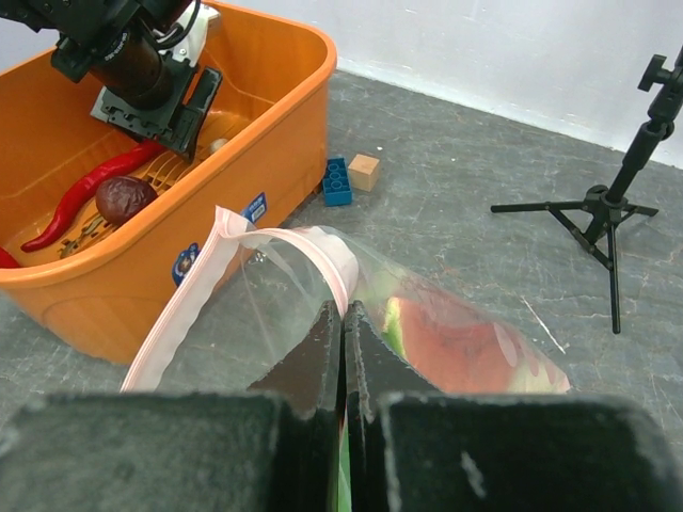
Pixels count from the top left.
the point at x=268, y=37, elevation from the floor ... 150 millimeters
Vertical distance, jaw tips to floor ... 260 millimeters
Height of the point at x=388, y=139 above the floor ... 0 millimeters
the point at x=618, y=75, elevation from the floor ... 78 millimeters
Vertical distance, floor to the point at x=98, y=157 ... 42 millimeters
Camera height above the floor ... 387 millimeters
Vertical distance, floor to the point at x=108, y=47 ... 211 millimeters
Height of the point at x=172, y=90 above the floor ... 134 millimeters
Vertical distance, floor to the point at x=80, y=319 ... 93 millimeters
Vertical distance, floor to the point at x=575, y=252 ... 0 millimeters
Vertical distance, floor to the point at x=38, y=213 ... 32 millimeters
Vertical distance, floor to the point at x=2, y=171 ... 92 millimeters
